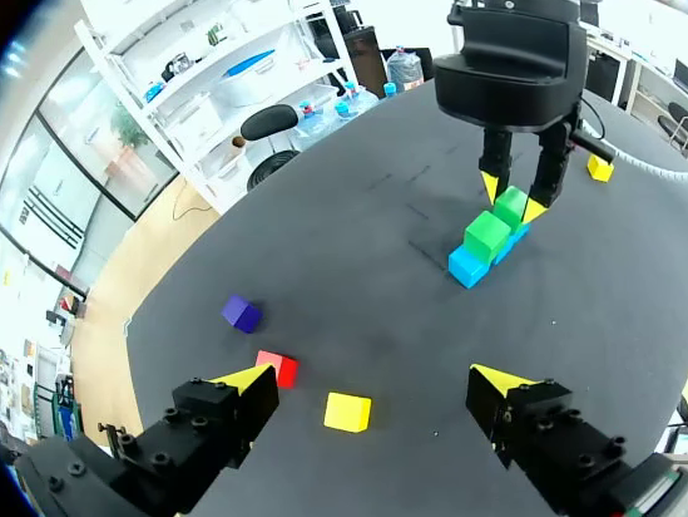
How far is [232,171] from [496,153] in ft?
4.851

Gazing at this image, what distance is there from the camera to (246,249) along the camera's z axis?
362 millimetres

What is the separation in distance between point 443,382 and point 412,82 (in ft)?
6.864

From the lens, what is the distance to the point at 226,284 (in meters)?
0.343

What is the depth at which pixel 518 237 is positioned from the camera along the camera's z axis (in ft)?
0.759

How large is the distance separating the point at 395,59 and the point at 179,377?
2170 millimetres

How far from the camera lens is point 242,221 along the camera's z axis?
0.398m

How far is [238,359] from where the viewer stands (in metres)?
0.278

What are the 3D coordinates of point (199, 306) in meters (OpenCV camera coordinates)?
(-0.212, 0.067, 0.340)

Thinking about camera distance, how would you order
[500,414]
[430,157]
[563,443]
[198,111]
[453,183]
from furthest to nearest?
[198,111] → [430,157] → [453,183] → [500,414] → [563,443]

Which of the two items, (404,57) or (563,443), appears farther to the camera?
(404,57)

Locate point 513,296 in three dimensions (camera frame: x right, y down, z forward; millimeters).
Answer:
(162, 36, 214)

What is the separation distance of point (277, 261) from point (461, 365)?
0.245 metres

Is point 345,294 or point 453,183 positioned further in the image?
point 453,183

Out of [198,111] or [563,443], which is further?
[198,111]

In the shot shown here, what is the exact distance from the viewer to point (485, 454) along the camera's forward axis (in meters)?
0.152

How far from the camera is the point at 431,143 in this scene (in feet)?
1.171

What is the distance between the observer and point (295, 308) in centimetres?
28.7

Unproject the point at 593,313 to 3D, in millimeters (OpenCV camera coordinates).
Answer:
(247, 52, 170)

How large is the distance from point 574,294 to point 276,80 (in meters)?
1.535

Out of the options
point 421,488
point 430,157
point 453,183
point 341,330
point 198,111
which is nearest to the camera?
point 421,488

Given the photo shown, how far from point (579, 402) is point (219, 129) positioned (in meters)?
1.627

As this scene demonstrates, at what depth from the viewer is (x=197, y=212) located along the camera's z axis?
6.380 ft
